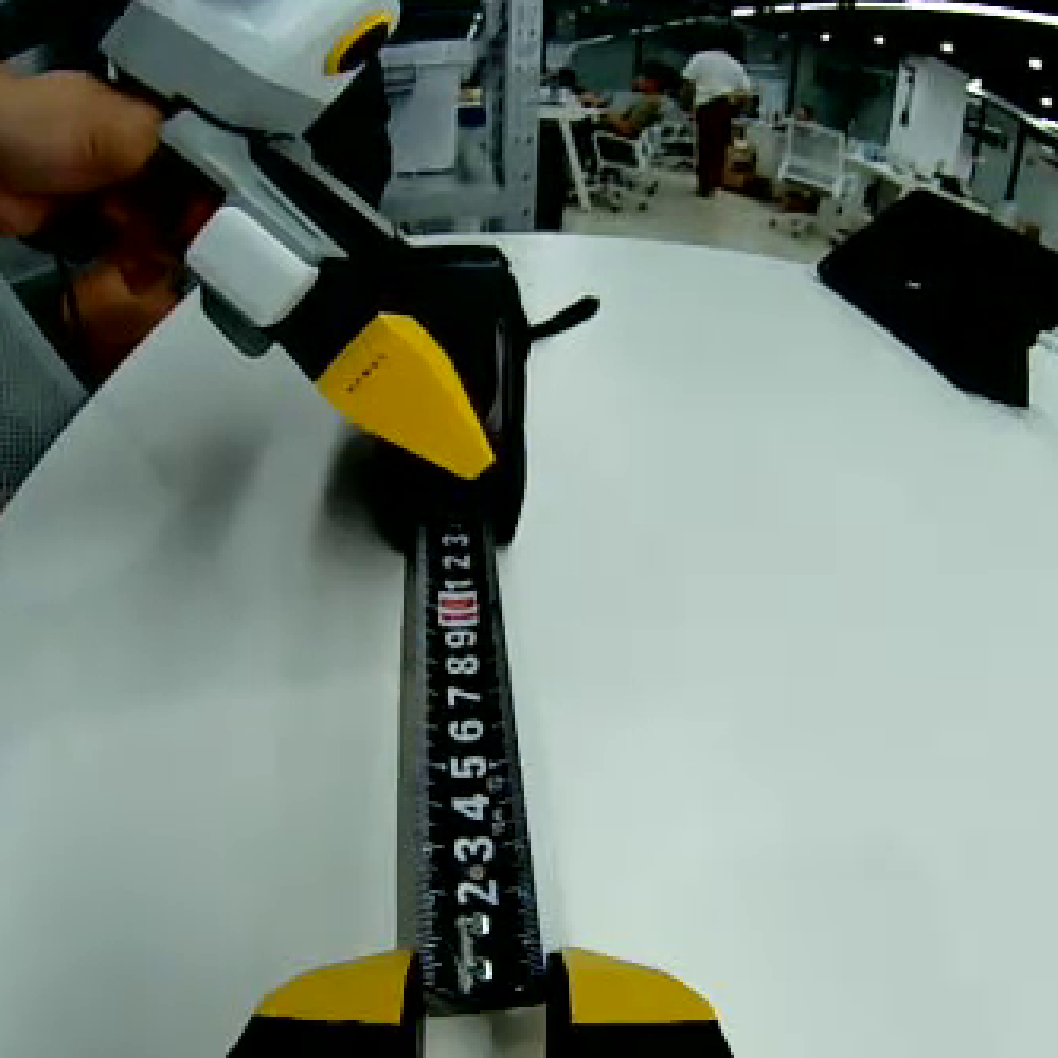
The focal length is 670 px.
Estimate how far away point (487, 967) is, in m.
0.109
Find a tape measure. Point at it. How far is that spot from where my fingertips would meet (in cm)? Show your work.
Where the fingertips would meet: at (508, 927), depth ≈ 12.5 cm
Tape measure: at (474, 932), depth ≈ 11.4 cm
Forward = object depth - fingertip depth = 11.4 - 12.5 = -1.1 cm
Right of the fingertips ≈ -0.6 cm
Down from the fingertips ≈ -0.4 cm
Total distance = √(forward² + right² + down²) = √((-1.1)² + (-0.6)² + (-0.4)²) = 1.3 cm
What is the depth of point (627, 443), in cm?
27.2
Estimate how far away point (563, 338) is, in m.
0.346
